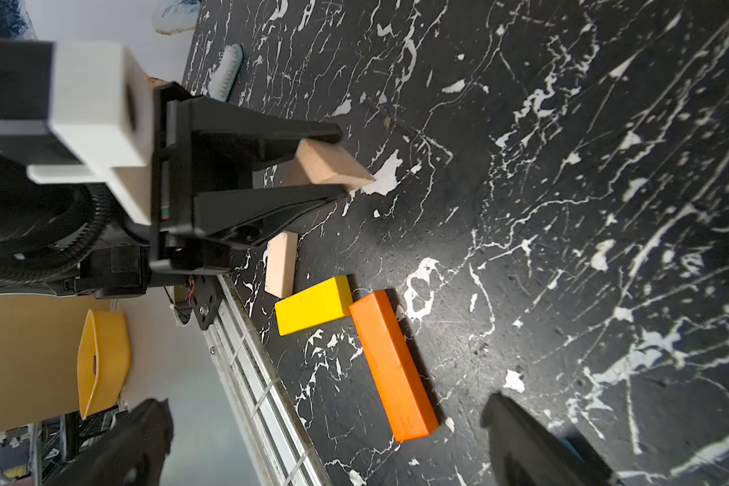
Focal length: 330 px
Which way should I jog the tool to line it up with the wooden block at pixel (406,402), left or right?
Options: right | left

right

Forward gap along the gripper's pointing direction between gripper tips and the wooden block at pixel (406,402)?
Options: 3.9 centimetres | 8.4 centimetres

8.4 centimetres

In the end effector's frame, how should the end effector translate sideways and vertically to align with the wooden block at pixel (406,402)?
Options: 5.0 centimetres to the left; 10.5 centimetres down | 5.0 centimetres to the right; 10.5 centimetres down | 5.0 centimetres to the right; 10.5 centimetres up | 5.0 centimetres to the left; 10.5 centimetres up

5.0 centimetres to the right; 10.5 centimetres down

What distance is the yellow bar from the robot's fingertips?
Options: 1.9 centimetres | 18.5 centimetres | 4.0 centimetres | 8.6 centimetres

18.5 centimetres

